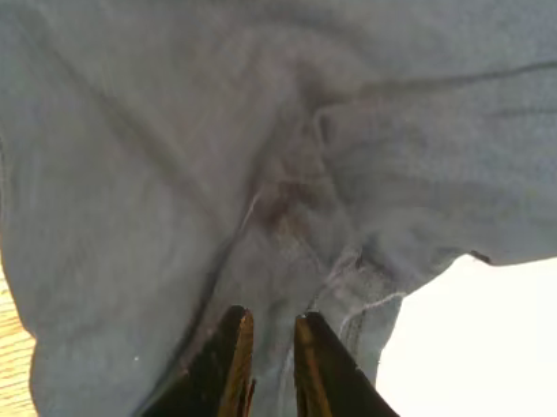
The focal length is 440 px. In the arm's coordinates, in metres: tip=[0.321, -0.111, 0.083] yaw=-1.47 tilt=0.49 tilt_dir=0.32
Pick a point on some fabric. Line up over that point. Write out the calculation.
Fabric: pixel (273, 112)
Going straight down, the gripper lands at: (297, 260)
Offset right in the picture ≈ -0.011 m
Offset up in the picture ≈ 0.060 m
Picture right, in the arm's axes = (cos(yaw), sin(yaw)) = (cos(-1.47), sin(-1.47)) = (0.101, -0.995)
Picture up, in the arm's axes = (-sin(yaw), cos(yaw)) = (0.995, 0.101)
Move = offset right * picture right + offset up * picture up = -0.011 * (0.101, -0.995) + 0.060 * (0.995, 0.101) = (0.059, 0.017) m
Goal = tip + move = (0.321, -0.111) + (0.059, 0.017) = (0.380, -0.094) m
Length of the move = sqrt(0.059^2 + 0.017^2) = 0.061 m
Lined up before the move (within 0.02 m)? 0.061 >= 0.02, so no
